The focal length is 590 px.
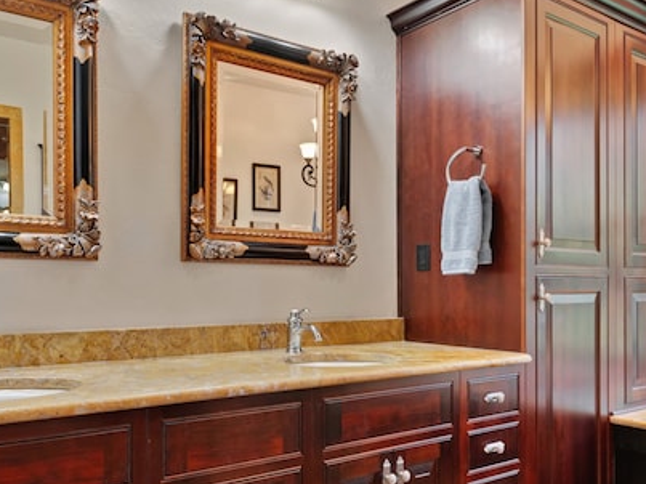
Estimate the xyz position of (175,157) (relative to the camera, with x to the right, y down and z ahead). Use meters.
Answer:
(-0.51, -0.29, 2.01)

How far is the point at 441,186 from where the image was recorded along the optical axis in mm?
2515

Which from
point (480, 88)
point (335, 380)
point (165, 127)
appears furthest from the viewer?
point (480, 88)

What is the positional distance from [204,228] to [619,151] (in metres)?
1.80

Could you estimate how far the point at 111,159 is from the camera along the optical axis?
1870 millimetres

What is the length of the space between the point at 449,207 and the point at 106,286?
1.31m

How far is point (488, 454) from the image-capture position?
206 centimetres

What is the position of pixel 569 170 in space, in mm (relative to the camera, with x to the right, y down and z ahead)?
(948, -271, 2434)

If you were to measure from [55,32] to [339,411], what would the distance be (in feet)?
4.68

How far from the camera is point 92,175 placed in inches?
71.0

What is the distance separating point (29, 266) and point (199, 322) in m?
0.60

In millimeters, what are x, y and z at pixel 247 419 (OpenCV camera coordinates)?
(-194, 455, 1482)

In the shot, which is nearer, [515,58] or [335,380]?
[335,380]

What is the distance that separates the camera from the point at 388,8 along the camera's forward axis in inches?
106

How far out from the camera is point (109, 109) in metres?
1.87

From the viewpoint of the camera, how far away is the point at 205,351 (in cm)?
201

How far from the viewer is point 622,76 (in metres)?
2.71

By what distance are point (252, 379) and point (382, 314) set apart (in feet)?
3.71

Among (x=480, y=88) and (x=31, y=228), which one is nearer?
(x=31, y=228)

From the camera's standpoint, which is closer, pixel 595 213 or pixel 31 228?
pixel 31 228

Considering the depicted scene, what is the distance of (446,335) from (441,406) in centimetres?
57

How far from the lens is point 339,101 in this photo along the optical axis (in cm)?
245

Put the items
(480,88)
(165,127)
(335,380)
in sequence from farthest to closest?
1. (480,88)
2. (165,127)
3. (335,380)
